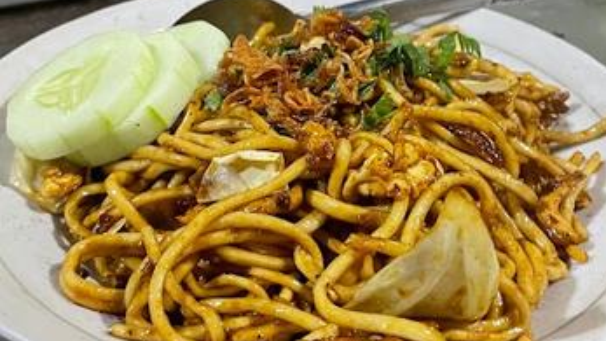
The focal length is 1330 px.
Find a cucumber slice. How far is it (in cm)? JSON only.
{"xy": [81, 97], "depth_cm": 41.9}
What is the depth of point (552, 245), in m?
0.408
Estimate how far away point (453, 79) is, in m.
0.453
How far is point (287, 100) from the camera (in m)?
0.428
